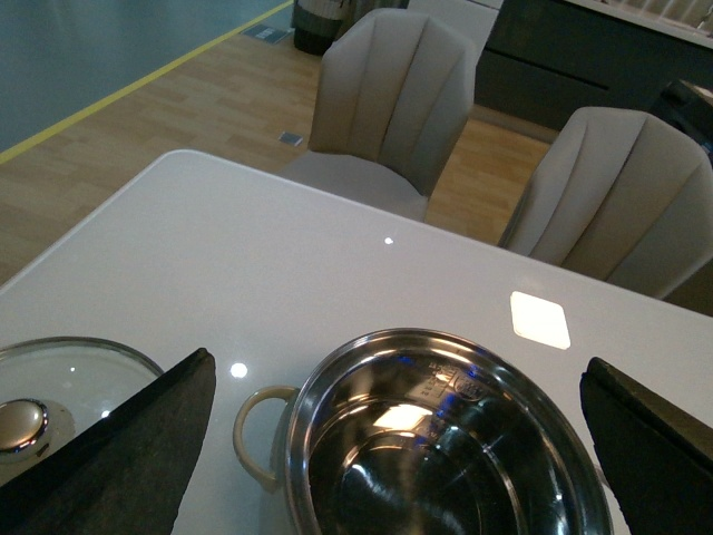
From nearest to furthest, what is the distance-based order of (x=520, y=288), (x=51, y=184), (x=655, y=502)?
(x=655, y=502) < (x=520, y=288) < (x=51, y=184)

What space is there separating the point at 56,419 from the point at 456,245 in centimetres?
61.6

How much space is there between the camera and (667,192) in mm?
1095

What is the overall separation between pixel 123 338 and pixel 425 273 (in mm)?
430

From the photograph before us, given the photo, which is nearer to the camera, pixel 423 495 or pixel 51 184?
pixel 423 495

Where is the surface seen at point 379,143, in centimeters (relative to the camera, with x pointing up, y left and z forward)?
(45.7, -8.5, 155.4)

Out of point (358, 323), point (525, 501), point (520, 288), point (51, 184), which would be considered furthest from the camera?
point (51, 184)

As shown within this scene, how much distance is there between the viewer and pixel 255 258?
63.5cm

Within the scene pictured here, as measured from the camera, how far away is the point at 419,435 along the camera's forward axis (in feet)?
1.365

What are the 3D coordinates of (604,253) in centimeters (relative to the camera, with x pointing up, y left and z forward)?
(5.6, -68.2, 120.8)

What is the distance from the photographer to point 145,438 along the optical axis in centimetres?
7.2

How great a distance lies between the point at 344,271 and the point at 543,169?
67.4cm

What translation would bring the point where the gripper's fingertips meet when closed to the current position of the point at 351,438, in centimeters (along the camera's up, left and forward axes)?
(-12.7, 1.2, 29.8)

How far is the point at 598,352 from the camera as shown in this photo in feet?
2.185

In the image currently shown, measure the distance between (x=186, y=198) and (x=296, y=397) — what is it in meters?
0.476

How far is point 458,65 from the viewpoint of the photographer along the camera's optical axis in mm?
1322

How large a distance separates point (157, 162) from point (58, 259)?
0.267 meters

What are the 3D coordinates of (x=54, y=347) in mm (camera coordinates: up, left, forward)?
(-76, 312, 457)

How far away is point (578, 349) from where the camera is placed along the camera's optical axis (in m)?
0.659

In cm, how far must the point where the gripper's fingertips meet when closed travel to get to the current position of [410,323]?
51.8

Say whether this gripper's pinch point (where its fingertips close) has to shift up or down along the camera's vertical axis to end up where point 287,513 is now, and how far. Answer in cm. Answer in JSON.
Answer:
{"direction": "down", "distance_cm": 12.9}

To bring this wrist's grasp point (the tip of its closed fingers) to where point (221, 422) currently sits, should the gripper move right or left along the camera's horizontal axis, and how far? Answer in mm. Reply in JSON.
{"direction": "left", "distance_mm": 142}

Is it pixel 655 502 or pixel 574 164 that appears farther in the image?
pixel 574 164

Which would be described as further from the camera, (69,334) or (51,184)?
(51,184)

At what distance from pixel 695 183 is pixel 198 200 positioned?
3.709 ft

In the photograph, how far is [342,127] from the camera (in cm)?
151.3

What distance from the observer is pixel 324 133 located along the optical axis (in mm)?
1503
